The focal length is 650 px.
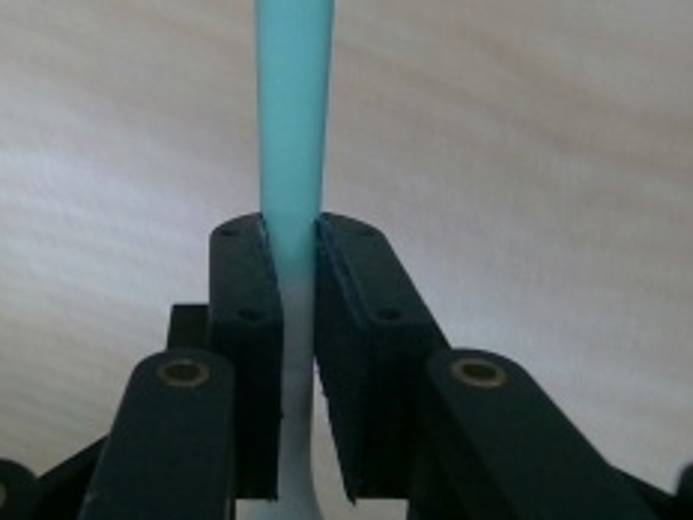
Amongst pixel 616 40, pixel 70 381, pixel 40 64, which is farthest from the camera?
pixel 616 40

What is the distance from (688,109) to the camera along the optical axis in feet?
0.768

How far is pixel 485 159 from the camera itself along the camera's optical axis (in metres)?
0.224

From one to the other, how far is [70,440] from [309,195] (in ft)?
0.462

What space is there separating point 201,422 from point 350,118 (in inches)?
6.85

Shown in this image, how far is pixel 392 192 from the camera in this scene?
219mm

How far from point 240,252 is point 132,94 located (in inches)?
5.90

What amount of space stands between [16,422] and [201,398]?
15.9 cm

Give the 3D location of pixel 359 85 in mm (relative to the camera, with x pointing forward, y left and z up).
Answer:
(226, -4, 60)

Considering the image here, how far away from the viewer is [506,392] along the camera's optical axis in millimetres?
71

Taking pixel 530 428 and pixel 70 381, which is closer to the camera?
pixel 530 428

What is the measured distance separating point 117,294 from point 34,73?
0.288 feet

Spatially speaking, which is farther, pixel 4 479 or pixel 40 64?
pixel 40 64

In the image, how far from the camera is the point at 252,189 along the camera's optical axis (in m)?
0.215

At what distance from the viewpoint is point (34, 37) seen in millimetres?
218

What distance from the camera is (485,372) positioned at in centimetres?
7.6

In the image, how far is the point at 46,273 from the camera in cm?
20.2

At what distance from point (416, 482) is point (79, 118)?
0.184 m

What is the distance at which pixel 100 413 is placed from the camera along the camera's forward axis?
0.641 ft

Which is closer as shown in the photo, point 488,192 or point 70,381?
point 70,381

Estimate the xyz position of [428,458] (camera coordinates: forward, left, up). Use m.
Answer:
(0.077, -0.009, -0.022)

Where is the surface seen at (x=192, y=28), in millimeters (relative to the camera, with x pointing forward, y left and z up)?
(224, 55, 83)

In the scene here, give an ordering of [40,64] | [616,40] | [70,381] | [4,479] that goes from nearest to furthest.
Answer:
[4,479], [70,381], [40,64], [616,40]
